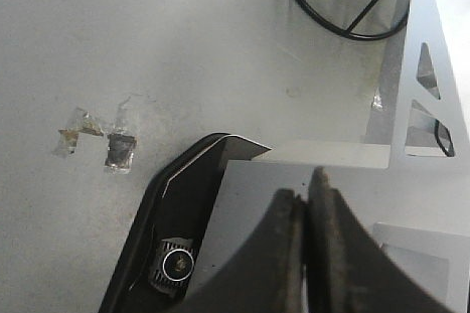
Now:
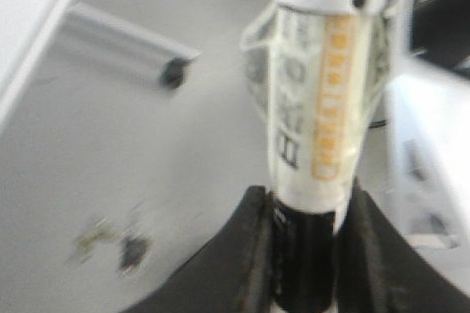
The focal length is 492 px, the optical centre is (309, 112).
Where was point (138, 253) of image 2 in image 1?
[124, 148]
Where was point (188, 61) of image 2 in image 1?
out of view
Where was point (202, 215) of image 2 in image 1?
[191, 117]
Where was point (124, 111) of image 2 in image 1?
[111, 3]
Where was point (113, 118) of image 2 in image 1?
[100, 9]
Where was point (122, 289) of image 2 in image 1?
[108, 181]
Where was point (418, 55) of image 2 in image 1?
out of view
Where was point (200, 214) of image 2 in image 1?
[189, 116]
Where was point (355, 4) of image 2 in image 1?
moved
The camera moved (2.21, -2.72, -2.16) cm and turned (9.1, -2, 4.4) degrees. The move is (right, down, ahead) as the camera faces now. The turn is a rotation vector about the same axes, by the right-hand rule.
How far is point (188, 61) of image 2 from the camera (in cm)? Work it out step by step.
Same point in image 1: out of view, so can't triangulate
Depth by eye ≈ 117.8 cm
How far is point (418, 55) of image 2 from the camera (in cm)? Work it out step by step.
Same point in image 1: out of view, so can't triangulate
Depth by eye ≈ 47.6 cm
